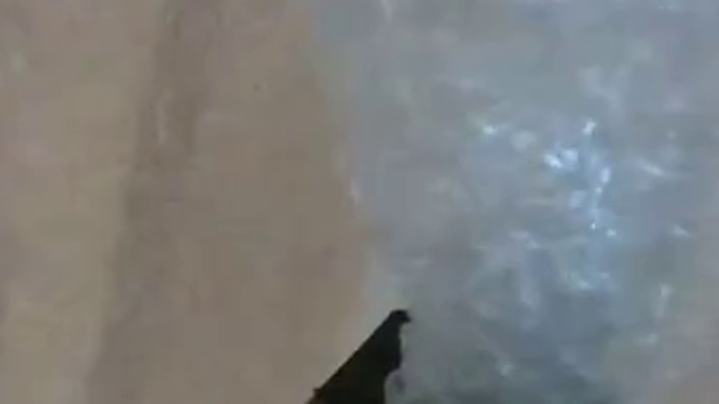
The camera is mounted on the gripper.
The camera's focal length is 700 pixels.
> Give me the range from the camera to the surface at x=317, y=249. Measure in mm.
Roughly 182 mm.
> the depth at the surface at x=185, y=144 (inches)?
Somewhere near 7.2 in.
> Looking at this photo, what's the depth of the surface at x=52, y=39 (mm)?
That's 186 mm.
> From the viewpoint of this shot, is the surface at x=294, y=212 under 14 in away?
Yes.
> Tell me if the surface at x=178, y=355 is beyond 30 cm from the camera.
No.
